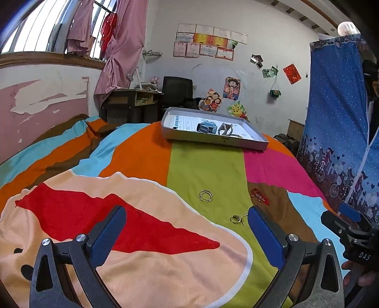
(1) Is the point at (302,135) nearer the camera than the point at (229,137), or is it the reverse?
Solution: The point at (229,137) is nearer the lens.
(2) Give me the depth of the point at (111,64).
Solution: 100.6 centimetres.
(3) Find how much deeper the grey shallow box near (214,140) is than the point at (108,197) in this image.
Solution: 17.6 centimetres, approximately.
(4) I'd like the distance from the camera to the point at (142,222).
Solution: It's roughly 21.3 centimetres from the lens.
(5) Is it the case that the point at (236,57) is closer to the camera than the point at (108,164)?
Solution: No.
